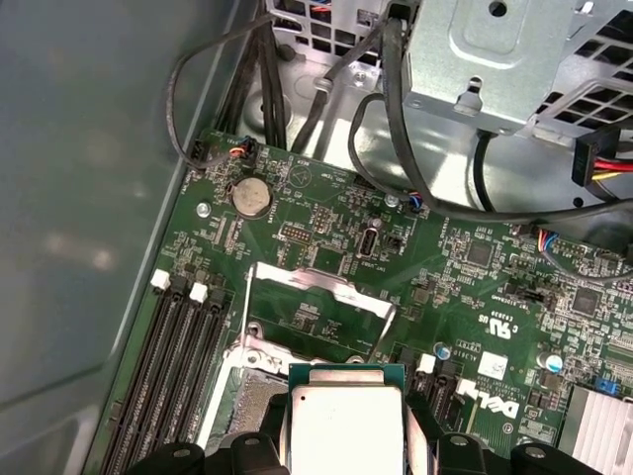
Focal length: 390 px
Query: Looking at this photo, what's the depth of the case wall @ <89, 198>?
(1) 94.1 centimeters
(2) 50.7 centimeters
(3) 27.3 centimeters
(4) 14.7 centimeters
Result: 4
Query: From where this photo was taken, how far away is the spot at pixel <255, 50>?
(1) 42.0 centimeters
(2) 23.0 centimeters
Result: 2
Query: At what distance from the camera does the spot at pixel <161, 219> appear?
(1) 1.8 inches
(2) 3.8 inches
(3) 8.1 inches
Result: 3
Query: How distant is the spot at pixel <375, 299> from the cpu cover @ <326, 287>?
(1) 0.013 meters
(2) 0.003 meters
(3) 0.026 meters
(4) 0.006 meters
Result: 3
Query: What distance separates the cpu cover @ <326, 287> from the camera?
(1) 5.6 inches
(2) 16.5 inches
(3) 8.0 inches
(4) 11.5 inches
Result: 3
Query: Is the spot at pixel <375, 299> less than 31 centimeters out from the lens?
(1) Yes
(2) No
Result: 1
